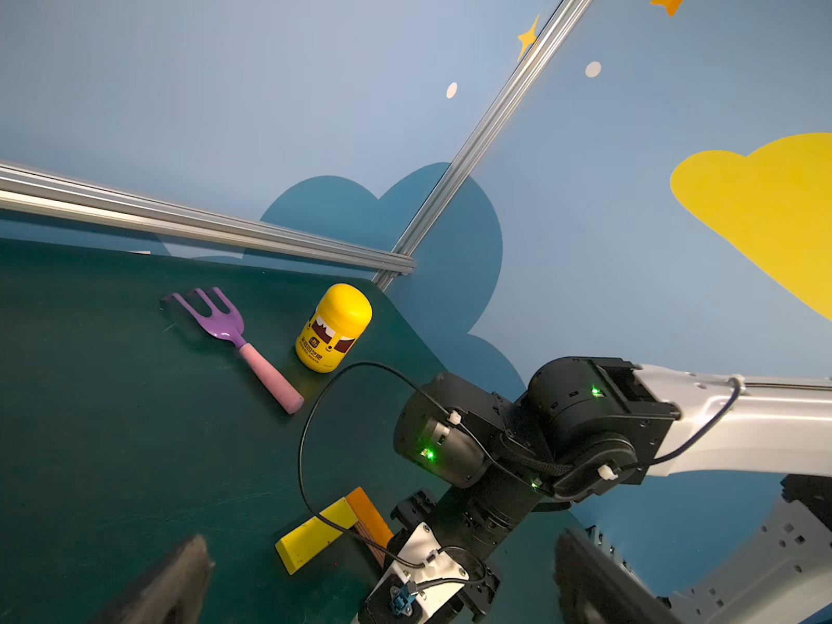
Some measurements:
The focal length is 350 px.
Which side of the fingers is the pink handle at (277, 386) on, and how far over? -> 12.2 cm left
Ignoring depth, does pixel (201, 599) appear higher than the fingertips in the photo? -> no
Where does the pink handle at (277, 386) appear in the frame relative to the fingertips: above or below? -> above
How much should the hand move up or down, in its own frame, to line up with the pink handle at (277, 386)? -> 15.1 cm down
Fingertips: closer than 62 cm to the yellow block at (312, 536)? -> yes
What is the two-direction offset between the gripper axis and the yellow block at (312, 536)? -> 6.4 cm left, 21.5 cm down
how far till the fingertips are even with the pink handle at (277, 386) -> 27.8 cm
